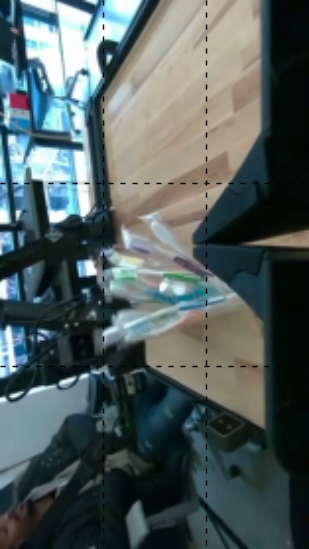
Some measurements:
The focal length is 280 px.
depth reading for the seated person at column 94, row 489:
1.24 m.
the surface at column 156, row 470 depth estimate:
1.26 m.
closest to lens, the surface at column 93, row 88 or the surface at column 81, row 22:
The surface at column 93, row 88.
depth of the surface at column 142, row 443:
1.19 m.
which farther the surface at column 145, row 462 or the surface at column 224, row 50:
The surface at column 145, row 462.
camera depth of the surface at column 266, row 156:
0.04 m.
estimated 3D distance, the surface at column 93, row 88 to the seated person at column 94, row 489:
1.57 m.
